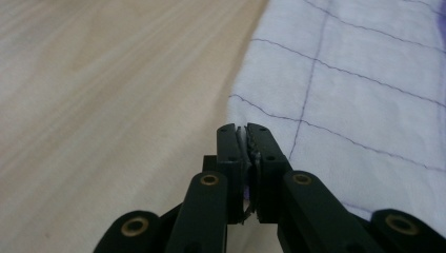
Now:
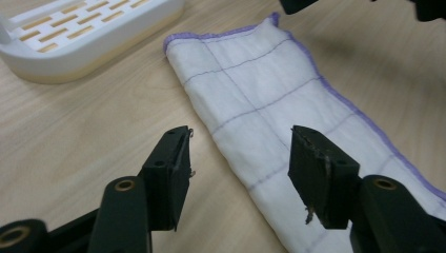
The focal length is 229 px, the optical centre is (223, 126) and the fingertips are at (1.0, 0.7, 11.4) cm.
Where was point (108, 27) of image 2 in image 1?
out of view
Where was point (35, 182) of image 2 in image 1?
[58, 71]
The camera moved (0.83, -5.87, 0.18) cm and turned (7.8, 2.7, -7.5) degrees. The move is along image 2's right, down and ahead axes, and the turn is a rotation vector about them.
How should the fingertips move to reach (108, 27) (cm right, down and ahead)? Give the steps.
Same point in image 1: out of view, so can't triangulate
Depth ≈ 17.0 cm
Right of the camera = (x - centre x) · depth / focal length = (108 - 223) · 17.0 / 229 = -8.5 cm
Down from the camera = (y - centre y) · depth / focal length = (27 - 126) · 17.0 / 229 = -7.3 cm
Offset = (right, down, depth) - fingertips = (-8.5, -7.3, 17.0) - (1.0, 0.7, 11.4) = (-9.5, -8.0, 5.6) cm
Between the fingers? no
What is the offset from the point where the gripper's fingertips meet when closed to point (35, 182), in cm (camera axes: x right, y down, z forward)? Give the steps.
Same point in image 1: (58, 71)
Lens distortion: small
Without the rotation = (58, 71) rotated by (-7.8, -2.7, 7.5) degrees = (53, 80)
Disparity in y = 80 - 182 = -102 px
Pixels from centre = 80 - 126 = -46 px
Depth = (focal length · move down - pixels from centre · move ahead) / disparity = (229 · (-5.87) - (-46) · 0.18) / (-102) = (-1344.23 - (-8.28)) / (-102) = -1335.95 / (-102) = 13.1 cm
Right of the camera = (x - centre x) · depth / focal length = (35 - 223) · 13.1 / 229 = -10.8 cm
Down from the camera = (y - centre y) · depth / focal length = (182 - 126) · 13.1 / 229 = 3.2 cm
Offset = (right, down, depth) - fingertips = (-10.8, 3.2, 13.1) - (1.0, 0.7, 11.4) = (-11.8, 2.5, 1.7) cm
Between the fingers? no
